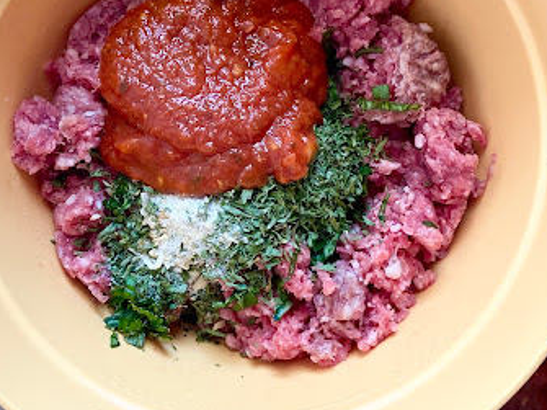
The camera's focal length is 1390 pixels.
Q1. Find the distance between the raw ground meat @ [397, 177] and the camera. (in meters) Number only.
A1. 0.509

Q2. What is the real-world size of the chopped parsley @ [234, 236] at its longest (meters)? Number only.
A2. 0.113

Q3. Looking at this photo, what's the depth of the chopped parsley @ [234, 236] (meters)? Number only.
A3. 0.492

